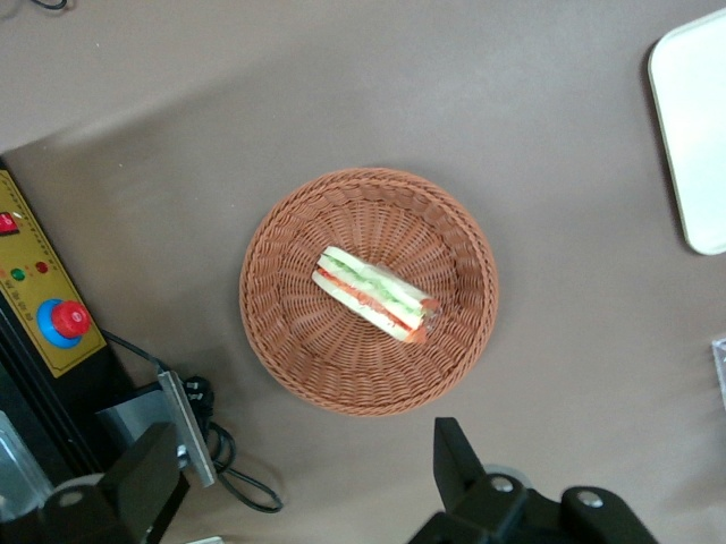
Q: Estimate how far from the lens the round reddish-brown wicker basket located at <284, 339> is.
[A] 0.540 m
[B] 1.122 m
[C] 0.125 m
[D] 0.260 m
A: [A]
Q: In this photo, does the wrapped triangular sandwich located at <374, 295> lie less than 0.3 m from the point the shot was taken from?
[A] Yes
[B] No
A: [B]
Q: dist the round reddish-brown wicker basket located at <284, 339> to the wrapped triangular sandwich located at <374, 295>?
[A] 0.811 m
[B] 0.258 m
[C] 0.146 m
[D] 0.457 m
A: [C]
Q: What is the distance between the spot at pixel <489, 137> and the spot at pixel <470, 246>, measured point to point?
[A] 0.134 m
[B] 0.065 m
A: [A]
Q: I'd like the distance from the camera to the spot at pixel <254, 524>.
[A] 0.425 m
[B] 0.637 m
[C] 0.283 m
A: [B]
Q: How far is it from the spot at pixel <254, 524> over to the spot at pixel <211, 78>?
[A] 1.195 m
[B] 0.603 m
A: [B]
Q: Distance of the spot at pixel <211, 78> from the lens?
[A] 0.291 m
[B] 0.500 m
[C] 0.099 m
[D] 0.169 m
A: [B]
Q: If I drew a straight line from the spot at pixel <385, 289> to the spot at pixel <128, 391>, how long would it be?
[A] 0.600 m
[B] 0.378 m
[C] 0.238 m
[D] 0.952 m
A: [B]
